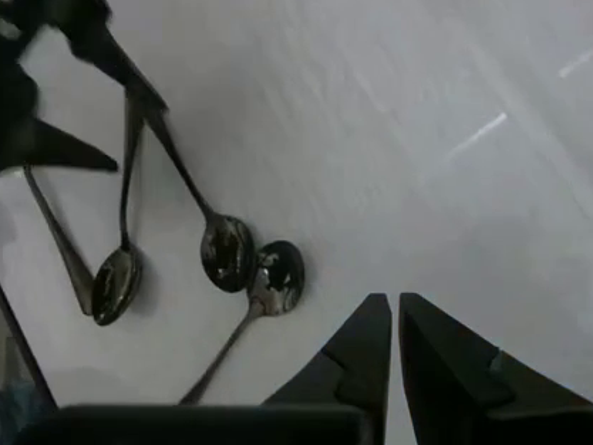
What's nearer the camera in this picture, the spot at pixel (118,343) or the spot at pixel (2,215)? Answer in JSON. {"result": "spot at pixel (118,343)"}
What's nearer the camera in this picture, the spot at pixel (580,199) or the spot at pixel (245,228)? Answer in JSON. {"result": "spot at pixel (580,199)"}
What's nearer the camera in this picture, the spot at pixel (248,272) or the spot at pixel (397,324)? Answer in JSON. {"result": "spot at pixel (397,324)"}
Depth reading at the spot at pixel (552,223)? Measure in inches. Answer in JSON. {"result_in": 9}
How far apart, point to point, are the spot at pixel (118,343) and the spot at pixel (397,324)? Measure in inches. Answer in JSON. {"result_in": 8}
